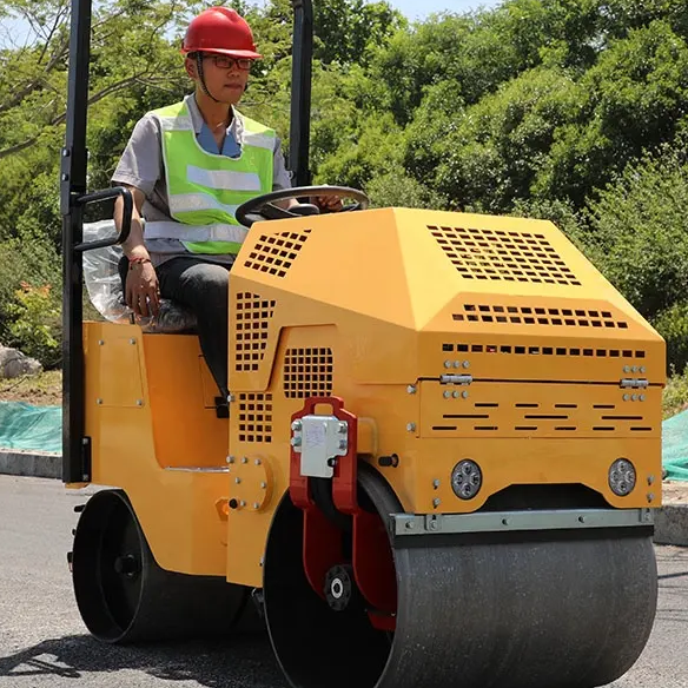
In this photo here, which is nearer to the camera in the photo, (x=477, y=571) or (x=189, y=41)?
(x=477, y=571)

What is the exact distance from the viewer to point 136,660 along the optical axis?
5.32m

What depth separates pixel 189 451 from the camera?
18.0 feet

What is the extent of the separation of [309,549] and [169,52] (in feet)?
51.4

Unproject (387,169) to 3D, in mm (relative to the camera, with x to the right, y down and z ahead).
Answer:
(949, -3863, 33322)

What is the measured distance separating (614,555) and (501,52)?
34020mm

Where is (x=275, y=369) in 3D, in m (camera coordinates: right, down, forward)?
(-0.21, 0.08, 4.66)

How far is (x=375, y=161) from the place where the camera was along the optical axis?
3435 centimetres

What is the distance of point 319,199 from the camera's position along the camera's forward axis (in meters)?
5.90

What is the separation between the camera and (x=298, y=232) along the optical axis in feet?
15.5

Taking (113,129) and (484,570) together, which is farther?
(113,129)

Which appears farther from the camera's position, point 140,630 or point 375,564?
point 140,630

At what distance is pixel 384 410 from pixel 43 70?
50.1 feet

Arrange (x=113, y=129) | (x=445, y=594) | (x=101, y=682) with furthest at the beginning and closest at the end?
(x=113, y=129) → (x=101, y=682) → (x=445, y=594)

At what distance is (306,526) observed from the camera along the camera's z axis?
4543 millimetres

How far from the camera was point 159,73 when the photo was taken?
19651 millimetres

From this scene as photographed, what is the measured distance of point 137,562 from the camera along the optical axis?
5.57 m

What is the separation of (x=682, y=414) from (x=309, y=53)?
6591 millimetres

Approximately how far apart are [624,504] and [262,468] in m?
1.10

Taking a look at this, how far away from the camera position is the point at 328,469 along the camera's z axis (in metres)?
4.22

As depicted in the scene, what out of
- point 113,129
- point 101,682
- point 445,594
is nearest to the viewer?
point 445,594

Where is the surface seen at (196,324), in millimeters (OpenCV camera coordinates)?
(-535, -70, 5473)

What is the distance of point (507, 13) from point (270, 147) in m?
34.9
